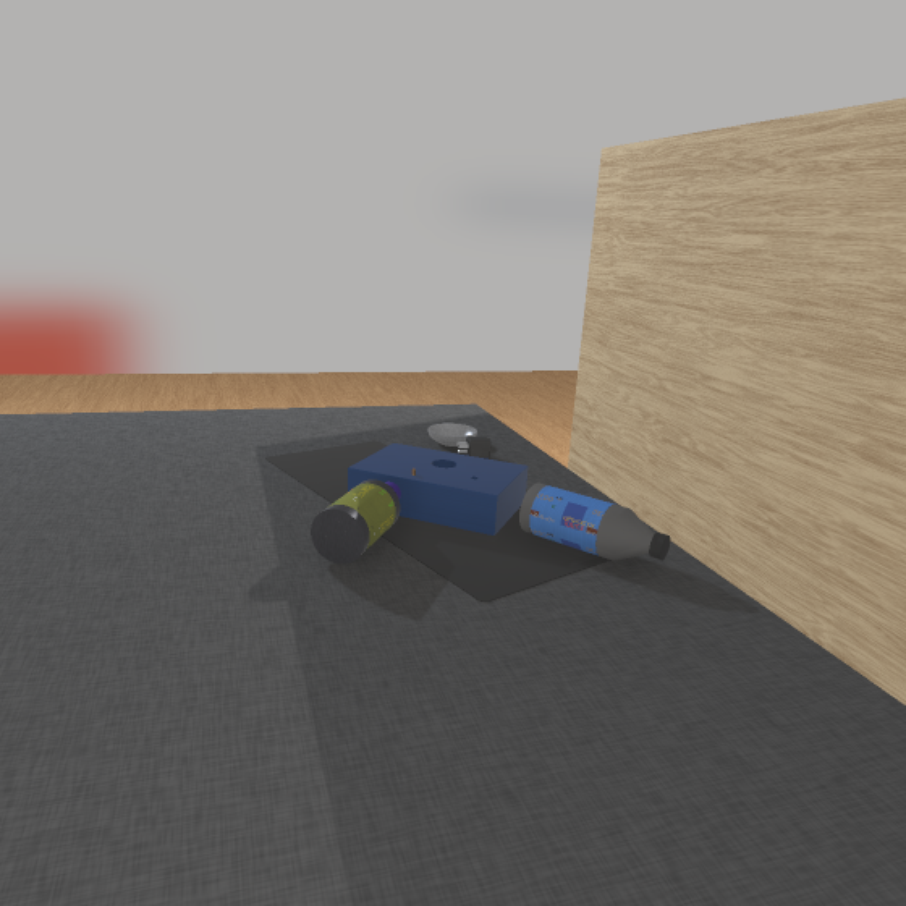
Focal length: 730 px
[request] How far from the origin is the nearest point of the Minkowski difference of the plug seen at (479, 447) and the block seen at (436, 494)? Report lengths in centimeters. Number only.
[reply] 14.2
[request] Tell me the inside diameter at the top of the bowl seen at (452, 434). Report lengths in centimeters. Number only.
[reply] 8.4
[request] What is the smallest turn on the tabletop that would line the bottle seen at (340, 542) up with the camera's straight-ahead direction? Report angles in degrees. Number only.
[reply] 16
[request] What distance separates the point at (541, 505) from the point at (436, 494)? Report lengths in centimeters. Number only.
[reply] 13.8
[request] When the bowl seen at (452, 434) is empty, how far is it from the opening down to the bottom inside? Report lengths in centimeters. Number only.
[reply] 2.2
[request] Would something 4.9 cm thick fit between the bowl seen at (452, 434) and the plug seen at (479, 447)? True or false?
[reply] false
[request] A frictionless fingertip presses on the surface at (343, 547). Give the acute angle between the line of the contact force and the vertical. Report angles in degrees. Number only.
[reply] 90
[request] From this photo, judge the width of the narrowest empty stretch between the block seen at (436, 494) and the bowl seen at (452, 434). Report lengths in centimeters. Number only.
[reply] 17.8
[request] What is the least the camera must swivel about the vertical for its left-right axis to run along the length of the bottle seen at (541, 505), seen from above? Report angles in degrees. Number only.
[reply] 37
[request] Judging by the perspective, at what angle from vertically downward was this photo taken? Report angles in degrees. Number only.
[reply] 73
